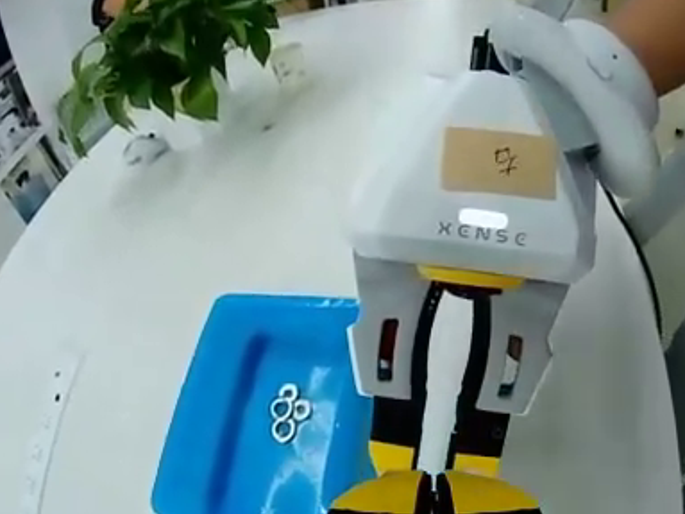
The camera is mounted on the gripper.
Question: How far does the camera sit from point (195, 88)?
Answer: 474 mm

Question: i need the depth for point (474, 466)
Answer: 137 mm

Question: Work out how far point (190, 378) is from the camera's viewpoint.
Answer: 237 mm

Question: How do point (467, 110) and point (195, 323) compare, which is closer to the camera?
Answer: Point (467, 110)

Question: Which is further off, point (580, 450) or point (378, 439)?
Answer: Point (580, 450)

